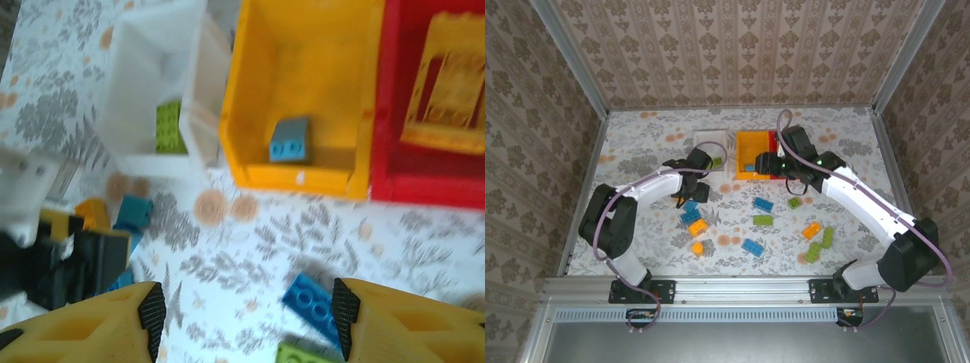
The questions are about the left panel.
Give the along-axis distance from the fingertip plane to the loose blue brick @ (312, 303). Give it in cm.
11.4

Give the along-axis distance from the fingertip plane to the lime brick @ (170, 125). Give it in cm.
27.1

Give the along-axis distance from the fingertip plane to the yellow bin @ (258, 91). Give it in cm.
23.3

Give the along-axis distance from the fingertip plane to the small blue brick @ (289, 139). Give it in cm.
18.6

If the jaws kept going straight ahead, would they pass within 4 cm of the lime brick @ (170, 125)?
no

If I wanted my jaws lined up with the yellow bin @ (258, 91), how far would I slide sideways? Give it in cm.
right 1.4

